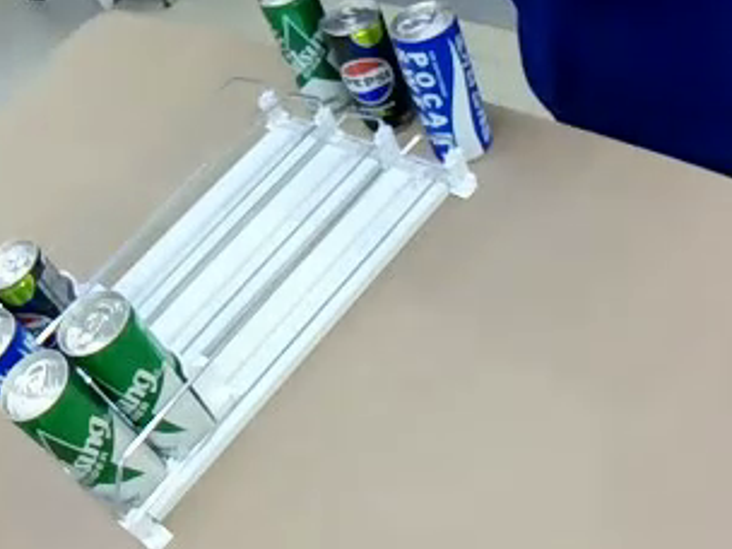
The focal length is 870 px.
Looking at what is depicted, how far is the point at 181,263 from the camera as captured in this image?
741mm

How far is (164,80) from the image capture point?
96.4cm

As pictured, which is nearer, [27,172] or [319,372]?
[319,372]

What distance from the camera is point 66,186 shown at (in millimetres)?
898

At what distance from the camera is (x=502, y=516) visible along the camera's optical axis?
0.51 meters

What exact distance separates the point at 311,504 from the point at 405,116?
368 mm

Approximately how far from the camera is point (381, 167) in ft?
2.43

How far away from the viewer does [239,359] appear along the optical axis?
0.65 meters

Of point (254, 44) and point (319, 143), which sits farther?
point (254, 44)

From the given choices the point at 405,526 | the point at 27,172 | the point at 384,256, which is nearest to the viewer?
the point at 405,526

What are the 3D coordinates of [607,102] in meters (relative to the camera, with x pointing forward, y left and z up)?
(0.877, -0.252, 0.180)

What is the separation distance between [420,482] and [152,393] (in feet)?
0.59

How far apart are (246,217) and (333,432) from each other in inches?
9.46

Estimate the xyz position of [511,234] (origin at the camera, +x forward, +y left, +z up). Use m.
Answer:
(0.656, -0.110, 0.030)

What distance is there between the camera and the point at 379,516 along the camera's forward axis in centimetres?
54.0

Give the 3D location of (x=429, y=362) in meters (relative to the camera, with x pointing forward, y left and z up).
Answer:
(0.603, -0.044, -0.061)

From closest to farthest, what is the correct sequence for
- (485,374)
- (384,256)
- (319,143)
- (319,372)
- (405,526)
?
(405,526), (485,374), (319,372), (384,256), (319,143)

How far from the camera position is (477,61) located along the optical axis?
7.312ft

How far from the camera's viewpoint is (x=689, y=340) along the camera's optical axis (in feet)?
1.80

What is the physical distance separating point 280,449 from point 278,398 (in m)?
0.04

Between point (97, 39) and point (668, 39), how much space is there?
2.380ft

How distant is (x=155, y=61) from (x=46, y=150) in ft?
0.55

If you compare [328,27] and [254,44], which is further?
[254,44]
